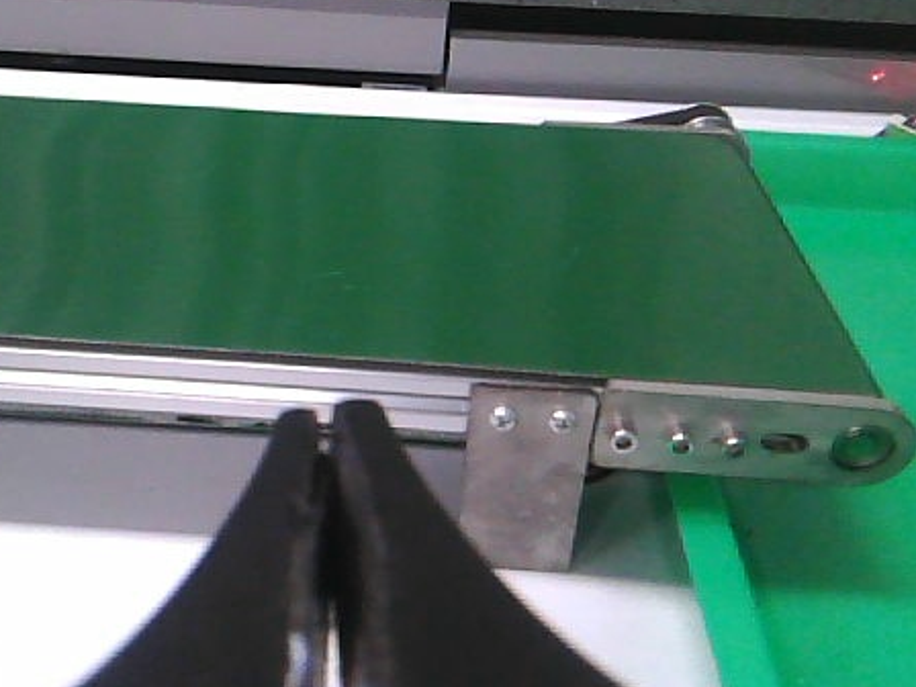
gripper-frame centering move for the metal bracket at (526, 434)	5 centimetres to the right, then 8 centimetres down
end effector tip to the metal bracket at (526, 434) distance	17 centimetres
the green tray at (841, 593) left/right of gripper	right
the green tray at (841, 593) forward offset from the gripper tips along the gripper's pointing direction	14 centimetres
